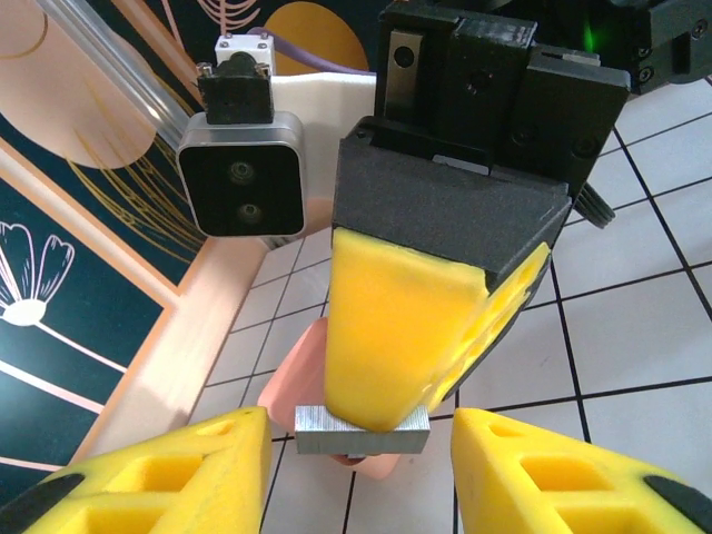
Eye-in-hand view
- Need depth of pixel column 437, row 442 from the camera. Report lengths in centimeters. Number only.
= 37.5
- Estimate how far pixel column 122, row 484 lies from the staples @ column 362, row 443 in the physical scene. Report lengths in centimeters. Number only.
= 4.4
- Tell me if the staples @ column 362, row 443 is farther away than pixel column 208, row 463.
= Yes.
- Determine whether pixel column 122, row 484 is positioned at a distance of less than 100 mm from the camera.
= Yes.
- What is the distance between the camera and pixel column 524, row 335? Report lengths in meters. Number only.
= 0.399
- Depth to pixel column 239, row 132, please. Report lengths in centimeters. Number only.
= 14.7
